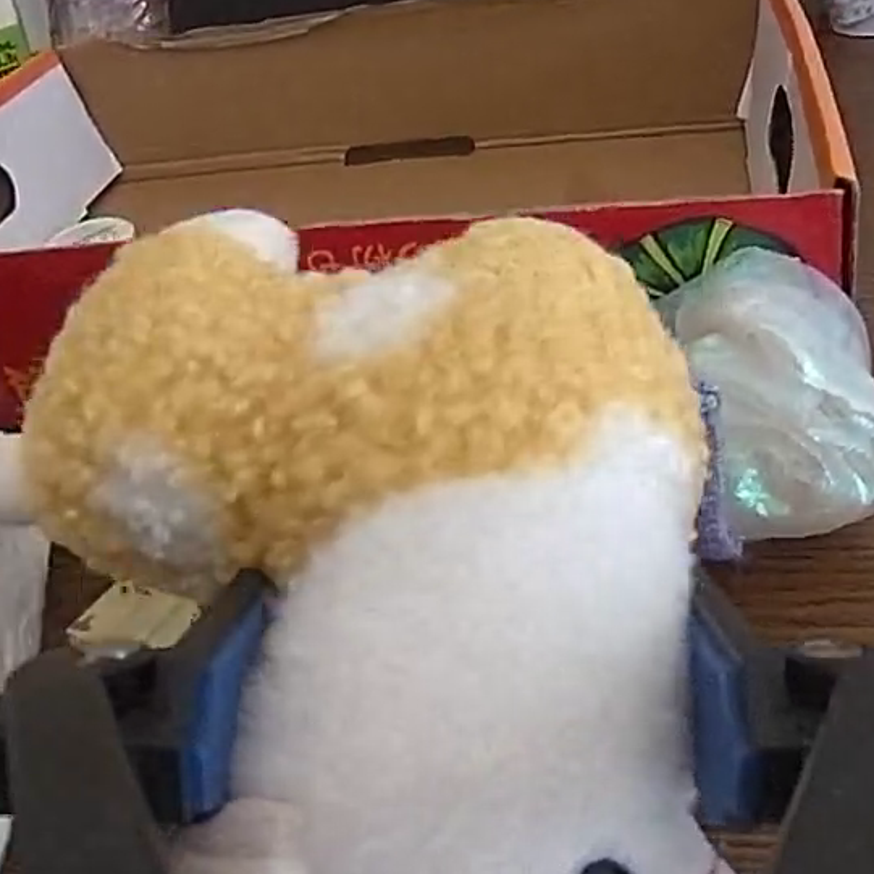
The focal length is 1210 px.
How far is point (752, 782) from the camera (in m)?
0.092
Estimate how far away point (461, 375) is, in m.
0.135
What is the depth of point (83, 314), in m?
0.159
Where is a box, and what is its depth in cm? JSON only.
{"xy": [309, 181], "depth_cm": 51.4}
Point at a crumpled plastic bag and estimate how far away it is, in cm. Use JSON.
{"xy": [794, 407], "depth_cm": 24.2}
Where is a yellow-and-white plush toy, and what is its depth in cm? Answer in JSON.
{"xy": [357, 407], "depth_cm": 13.5}
